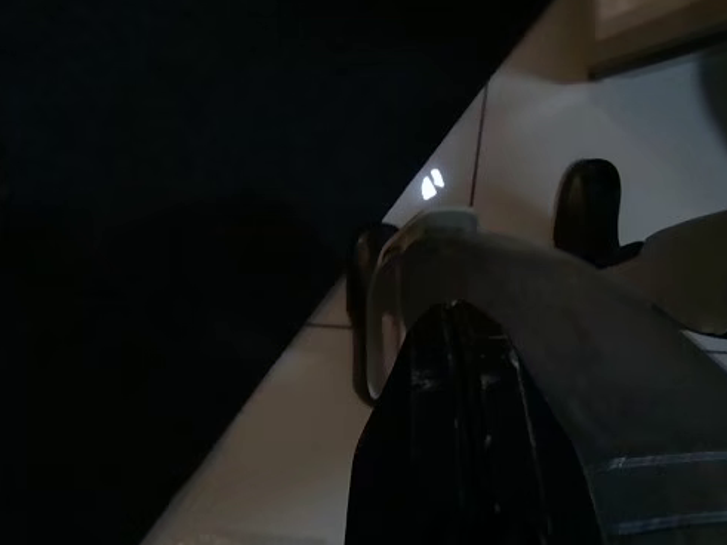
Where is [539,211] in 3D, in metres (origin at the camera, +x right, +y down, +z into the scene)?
(0.192, -0.067, 0.631)

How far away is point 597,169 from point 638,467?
547 millimetres

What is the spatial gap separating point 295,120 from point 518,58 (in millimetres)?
245

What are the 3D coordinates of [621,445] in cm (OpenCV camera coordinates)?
(5.0, 3.3, 11.2)

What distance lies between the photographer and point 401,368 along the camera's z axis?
8.8 cm

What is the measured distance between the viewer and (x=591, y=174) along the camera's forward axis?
599 mm

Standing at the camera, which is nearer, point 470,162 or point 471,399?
point 471,399

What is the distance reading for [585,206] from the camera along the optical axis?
1.968 feet

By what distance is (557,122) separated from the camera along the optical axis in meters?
0.619

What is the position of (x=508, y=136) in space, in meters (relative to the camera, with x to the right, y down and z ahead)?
(0.154, -0.144, 0.614)

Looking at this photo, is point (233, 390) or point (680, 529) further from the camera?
point (233, 390)

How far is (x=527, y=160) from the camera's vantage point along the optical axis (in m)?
0.622

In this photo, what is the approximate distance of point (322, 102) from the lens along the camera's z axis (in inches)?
22.97

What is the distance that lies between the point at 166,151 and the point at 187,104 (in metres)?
0.048

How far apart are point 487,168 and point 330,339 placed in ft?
0.799

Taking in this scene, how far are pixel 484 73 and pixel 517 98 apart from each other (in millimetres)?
44

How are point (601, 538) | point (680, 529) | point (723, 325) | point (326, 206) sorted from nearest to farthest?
1. point (601, 538)
2. point (680, 529)
3. point (723, 325)
4. point (326, 206)

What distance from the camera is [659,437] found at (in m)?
0.115

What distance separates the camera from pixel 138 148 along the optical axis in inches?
21.98

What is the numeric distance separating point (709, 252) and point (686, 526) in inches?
13.48

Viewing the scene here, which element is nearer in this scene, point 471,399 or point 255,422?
point 471,399

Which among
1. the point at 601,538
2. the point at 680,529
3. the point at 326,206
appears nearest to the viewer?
the point at 601,538

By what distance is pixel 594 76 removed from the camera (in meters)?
0.609
